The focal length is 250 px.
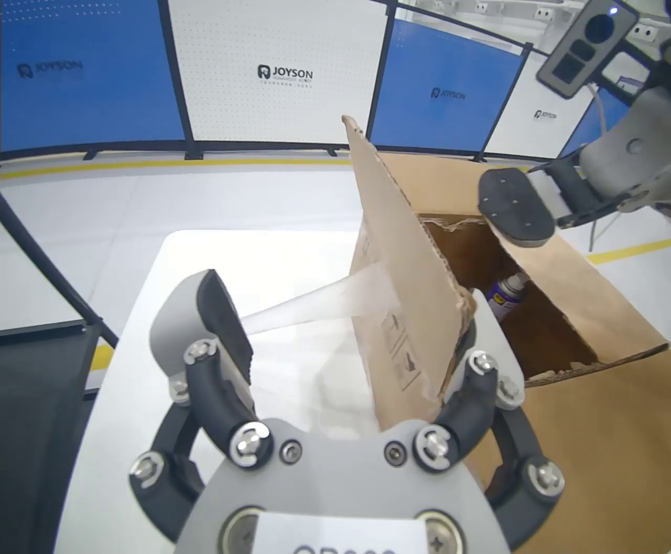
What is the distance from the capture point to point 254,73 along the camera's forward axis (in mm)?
1760

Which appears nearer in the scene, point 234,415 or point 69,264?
point 234,415

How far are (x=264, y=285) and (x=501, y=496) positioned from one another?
403 millimetres

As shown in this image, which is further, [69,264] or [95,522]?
[69,264]

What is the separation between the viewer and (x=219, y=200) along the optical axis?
1.626m

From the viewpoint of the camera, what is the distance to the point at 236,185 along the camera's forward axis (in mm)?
1766

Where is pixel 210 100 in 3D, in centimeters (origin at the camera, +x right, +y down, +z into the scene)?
(-96.4, -132.6, 180.9)

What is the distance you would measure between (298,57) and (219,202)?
1203mm

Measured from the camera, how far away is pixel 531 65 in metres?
1.970

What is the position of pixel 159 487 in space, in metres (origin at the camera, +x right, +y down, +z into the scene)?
(-0.046, 0.054, 0.060)

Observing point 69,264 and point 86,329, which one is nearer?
point 86,329

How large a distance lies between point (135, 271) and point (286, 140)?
1.610 meters

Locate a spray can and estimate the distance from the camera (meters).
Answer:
[505,295], 0.361 meters

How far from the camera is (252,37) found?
1.609m

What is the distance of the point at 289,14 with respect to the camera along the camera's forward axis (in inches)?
60.89

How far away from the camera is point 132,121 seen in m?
1.747

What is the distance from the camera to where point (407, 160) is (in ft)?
1.261

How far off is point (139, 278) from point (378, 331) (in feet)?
4.172
